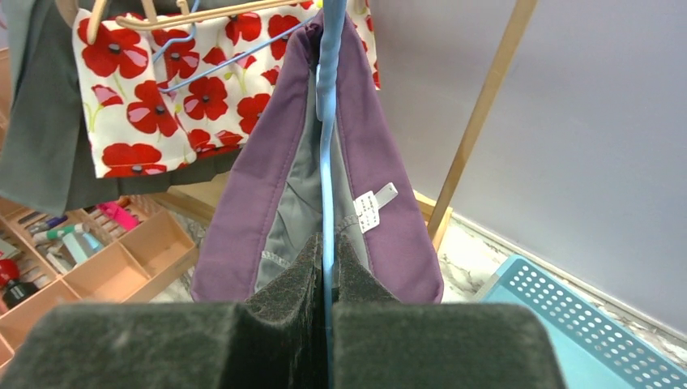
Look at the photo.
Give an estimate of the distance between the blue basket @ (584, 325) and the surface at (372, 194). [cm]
52.3
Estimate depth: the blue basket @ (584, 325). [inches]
21.5
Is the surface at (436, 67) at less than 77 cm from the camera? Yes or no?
yes
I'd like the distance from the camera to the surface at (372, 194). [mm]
223
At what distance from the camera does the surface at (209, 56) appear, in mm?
419
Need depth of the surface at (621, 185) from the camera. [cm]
52.1
